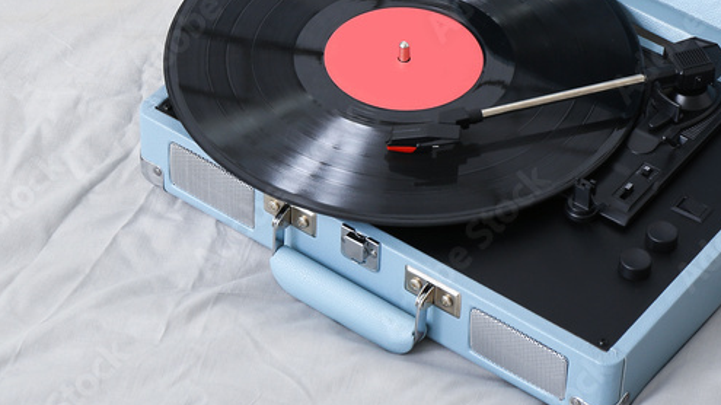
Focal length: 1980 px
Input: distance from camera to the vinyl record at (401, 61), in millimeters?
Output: 1191mm
